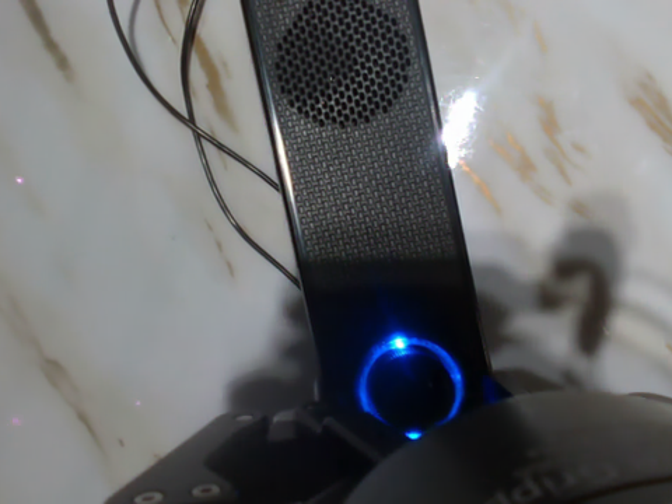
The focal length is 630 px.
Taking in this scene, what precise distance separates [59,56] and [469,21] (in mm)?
180

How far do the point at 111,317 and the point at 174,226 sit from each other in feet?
0.169

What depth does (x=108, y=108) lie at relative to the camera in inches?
10.99

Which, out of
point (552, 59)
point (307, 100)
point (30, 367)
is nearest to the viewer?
point (307, 100)

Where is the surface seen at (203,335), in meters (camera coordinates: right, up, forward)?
(-0.060, -0.038, 0.284)

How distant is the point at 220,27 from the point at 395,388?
6.66 inches

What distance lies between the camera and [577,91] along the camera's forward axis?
0.880ft

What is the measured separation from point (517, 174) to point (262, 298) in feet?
0.401

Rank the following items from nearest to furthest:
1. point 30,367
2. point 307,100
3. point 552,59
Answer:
point 307,100
point 552,59
point 30,367

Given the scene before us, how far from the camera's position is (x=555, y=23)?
10.50 inches

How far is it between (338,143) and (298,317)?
0.094 metres

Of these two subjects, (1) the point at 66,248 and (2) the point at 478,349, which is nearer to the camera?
(2) the point at 478,349

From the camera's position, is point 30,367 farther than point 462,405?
Yes

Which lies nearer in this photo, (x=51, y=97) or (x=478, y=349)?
(x=478, y=349)

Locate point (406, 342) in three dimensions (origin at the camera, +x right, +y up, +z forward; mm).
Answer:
(24, -31, 221)

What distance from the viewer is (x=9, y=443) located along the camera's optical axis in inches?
11.52

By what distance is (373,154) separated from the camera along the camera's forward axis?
0.216 metres

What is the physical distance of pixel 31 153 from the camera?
0.927ft

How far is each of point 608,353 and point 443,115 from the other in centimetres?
12.3

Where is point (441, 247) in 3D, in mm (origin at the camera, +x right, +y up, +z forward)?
(36, 2, 218)

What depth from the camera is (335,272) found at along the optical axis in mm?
219

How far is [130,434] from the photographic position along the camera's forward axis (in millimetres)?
289

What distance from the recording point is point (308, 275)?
22.0 cm
